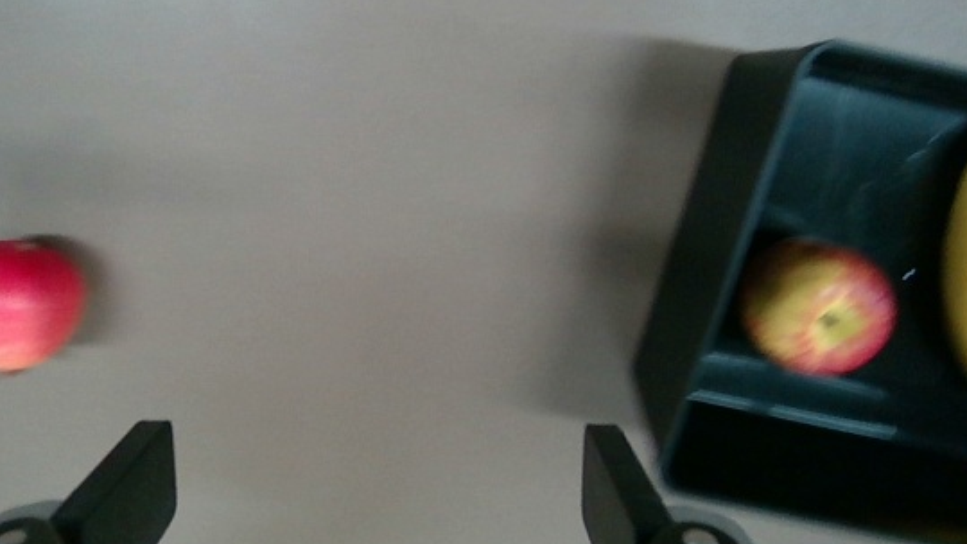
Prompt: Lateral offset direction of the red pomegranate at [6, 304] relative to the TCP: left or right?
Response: Left.

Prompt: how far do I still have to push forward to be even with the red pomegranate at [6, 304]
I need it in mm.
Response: 235 mm.

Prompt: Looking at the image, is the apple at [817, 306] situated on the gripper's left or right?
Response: Right.

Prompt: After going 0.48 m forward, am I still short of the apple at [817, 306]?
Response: No.

